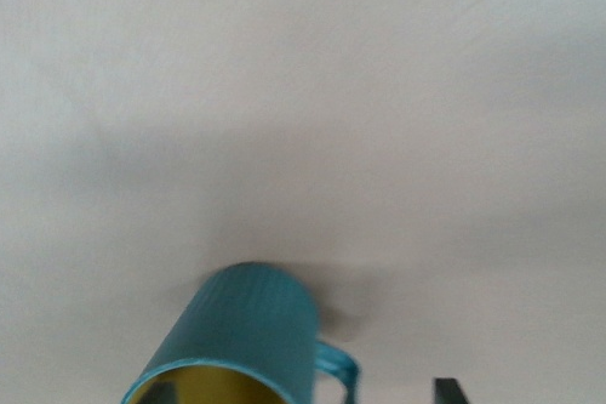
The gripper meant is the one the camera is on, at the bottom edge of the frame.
The sideways and vertical offset from the gripper's axis to the cup @ (241, 354) is 2.7 centimeters left and 0.5 centimeters up.
